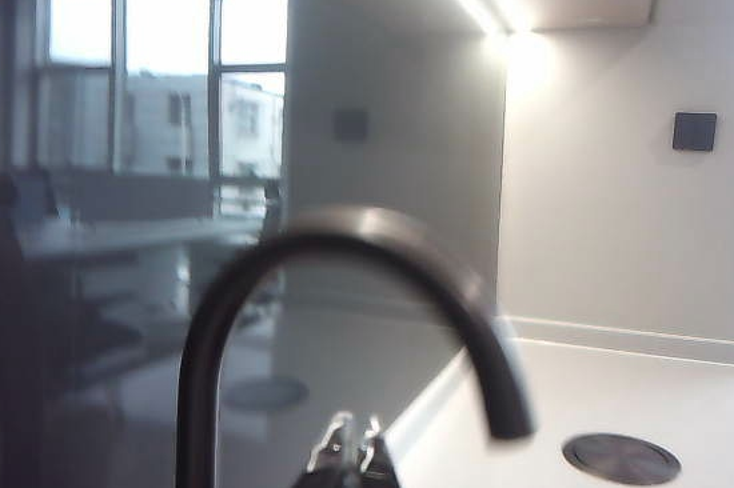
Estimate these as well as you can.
How much reach is still needed along the approach axis to get level with the faucet located at (383, 238)? No need to be exact. -> Roughly 7 inches.
